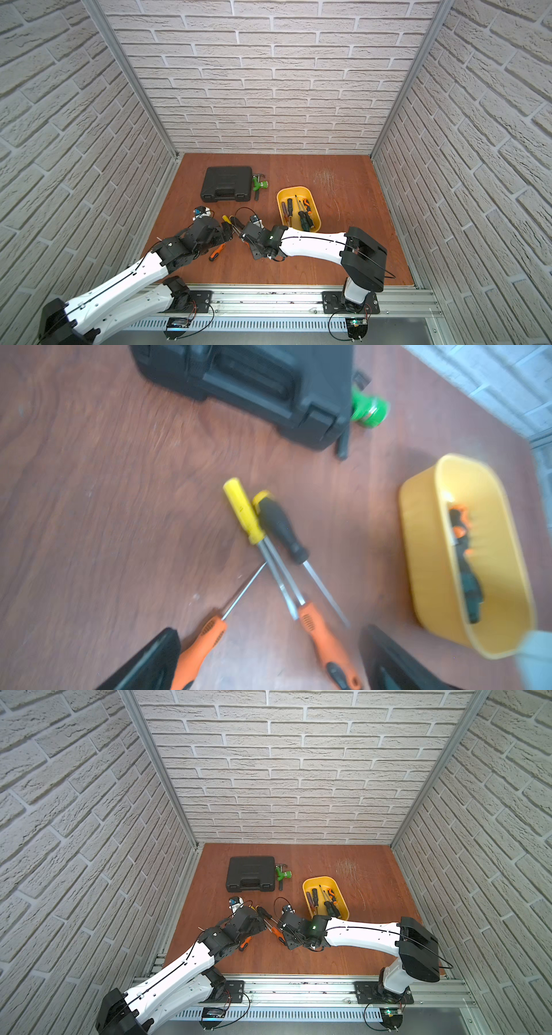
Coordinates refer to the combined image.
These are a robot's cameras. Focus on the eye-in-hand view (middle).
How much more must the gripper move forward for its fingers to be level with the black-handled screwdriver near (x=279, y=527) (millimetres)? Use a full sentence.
For the fingertips to be even with the black-handled screwdriver near (x=279, y=527), the arm must advance 124 millimetres.
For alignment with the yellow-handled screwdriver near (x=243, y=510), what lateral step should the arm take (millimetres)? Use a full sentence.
I need to move sideways to line up with the yellow-handled screwdriver near (x=243, y=510), and the move is 31 millimetres left.
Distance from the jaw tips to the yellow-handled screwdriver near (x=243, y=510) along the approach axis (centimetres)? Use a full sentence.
The forward offset of the yellow-handled screwdriver near (x=243, y=510) from the gripper's fingertips along the approach axis is 12.7 centimetres.
